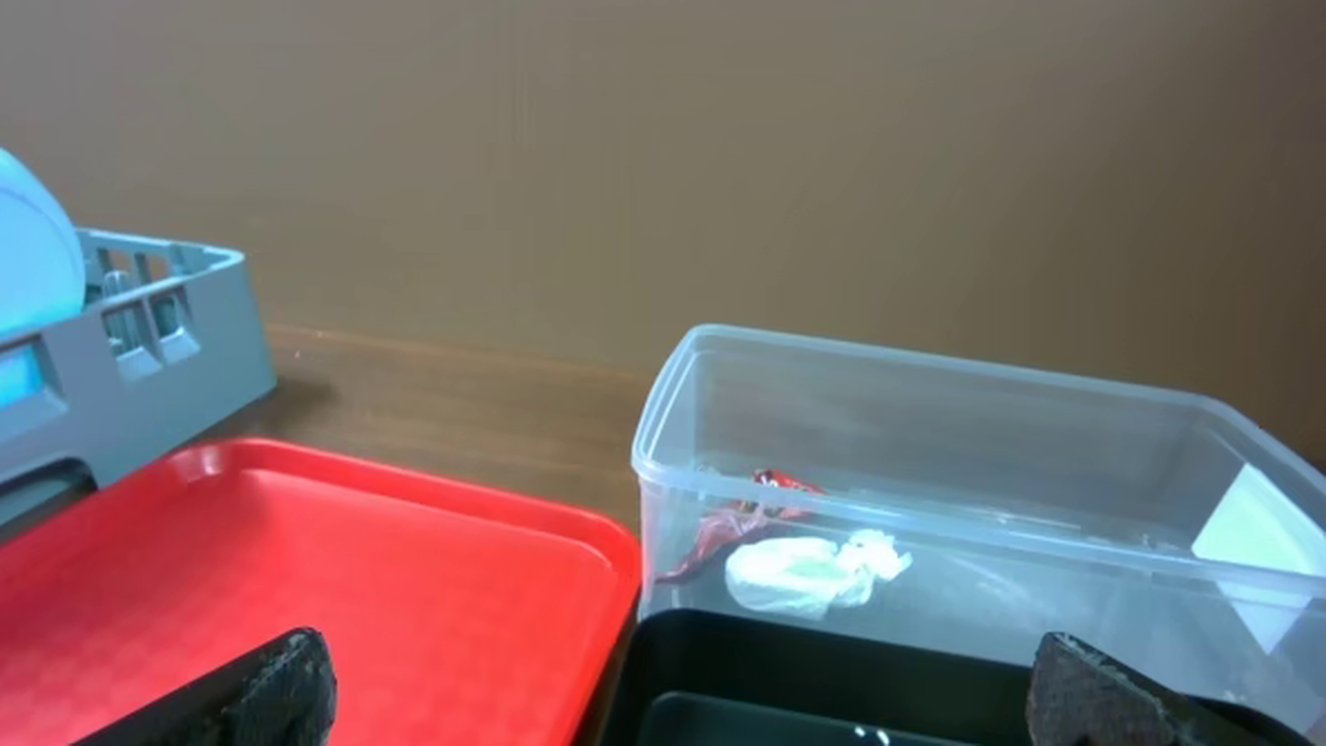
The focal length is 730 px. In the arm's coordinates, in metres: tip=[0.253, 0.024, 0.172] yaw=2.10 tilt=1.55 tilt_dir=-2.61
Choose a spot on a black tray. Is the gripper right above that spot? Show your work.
Black tray: pixel (748, 693)
Where the gripper would land: below the image
Error right in the image ≈ 0.045 m
Error up in the image ≈ 0.160 m
Image right, in the arm's axes = (cos(yaw), sin(yaw)) = (cos(2.10), sin(2.10)) = (-0.505, 0.863)
Image up, in the arm's axes = (-sin(yaw), cos(yaw)) = (-0.863, -0.505)
Move = error right * image right + error up * image up = 0.045 * (-0.505, 0.863) + 0.160 * (-0.863, -0.505) = (-0.161, -0.042) m
Target = tip + move = (0.253, 0.024) + (-0.161, -0.042) = (0.092, -0.018) m
Distance to move = sqrt((-0.161)^2 + (-0.042)^2) = 0.166 m
Lined up (within 0.02 m)? 0.166 >= 0.02, so no
